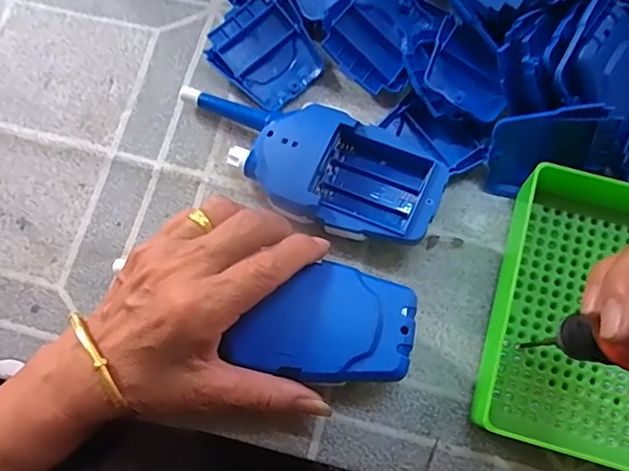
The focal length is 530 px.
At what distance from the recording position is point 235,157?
12.07 inches

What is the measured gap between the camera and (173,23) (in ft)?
1.14

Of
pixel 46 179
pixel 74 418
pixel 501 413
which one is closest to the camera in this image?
pixel 74 418

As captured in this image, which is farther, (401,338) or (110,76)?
(110,76)

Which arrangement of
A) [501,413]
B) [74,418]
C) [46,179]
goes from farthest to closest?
[46,179] → [501,413] → [74,418]

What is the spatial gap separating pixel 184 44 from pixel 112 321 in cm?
18.7

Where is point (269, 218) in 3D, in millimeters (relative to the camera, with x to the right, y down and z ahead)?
(-23, -8, 266)

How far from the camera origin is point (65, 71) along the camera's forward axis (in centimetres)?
34.1

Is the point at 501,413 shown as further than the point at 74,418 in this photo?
Yes

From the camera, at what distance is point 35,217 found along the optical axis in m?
0.32

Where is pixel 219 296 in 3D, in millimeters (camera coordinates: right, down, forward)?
(-43, 28, 241)

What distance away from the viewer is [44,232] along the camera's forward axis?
31.3 cm

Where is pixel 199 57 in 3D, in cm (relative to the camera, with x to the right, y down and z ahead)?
(-7.3, -11.2, 34.2)

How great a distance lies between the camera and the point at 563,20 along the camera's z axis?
288 mm

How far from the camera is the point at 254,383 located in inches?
10.00

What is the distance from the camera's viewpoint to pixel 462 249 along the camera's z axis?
311 mm

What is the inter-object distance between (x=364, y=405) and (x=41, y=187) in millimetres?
232

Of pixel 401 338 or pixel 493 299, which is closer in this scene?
pixel 401 338

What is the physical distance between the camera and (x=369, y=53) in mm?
322

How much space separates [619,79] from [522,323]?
139 millimetres

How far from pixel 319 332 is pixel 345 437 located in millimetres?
67

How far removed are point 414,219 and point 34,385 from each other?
20.7 centimetres

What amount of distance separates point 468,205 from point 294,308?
0.13 m
